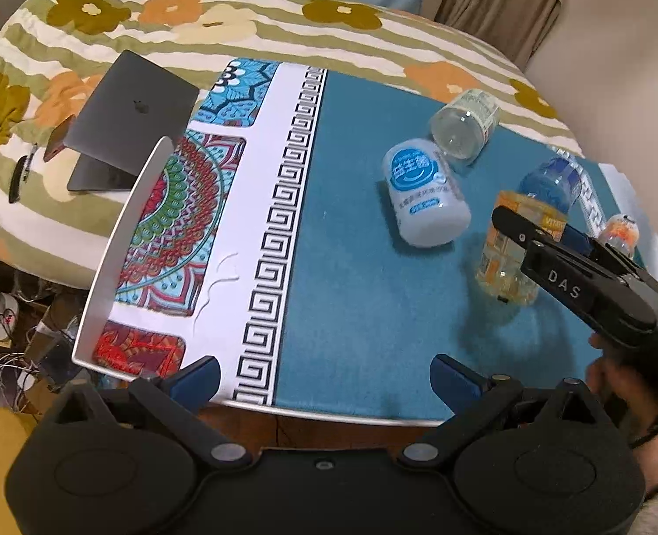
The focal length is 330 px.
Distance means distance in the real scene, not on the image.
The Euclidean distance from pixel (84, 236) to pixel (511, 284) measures 62.7 centimetres.
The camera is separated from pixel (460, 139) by 31.1 centimetres.
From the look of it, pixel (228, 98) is 32.0 centimetres from the camera.
